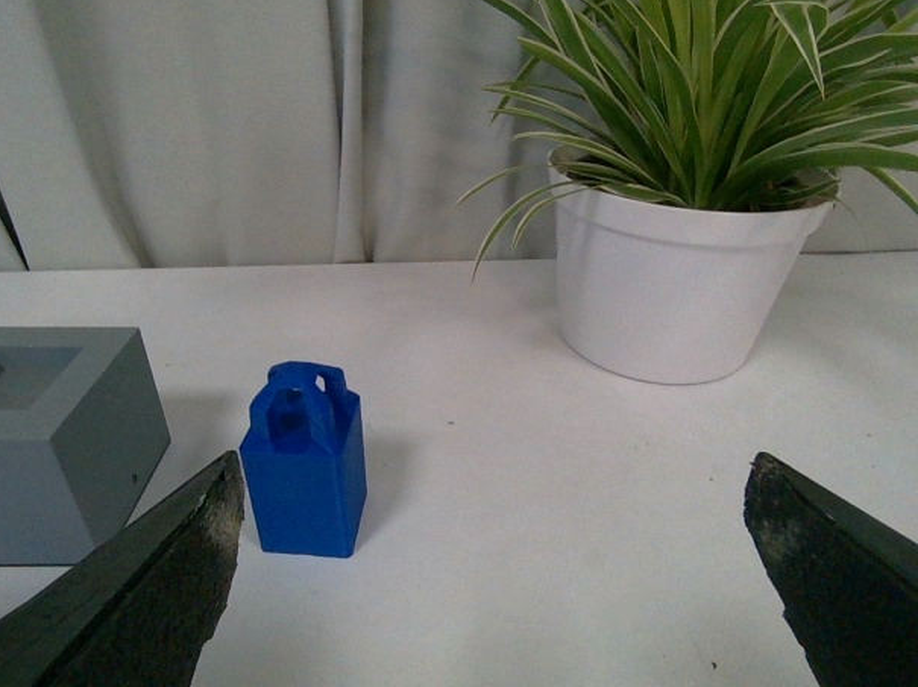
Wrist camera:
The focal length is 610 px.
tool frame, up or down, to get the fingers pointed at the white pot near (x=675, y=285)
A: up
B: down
B
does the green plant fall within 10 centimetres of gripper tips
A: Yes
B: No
B
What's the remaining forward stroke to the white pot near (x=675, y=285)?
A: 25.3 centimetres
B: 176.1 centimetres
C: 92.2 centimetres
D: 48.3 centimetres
A
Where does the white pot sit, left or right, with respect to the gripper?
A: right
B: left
A
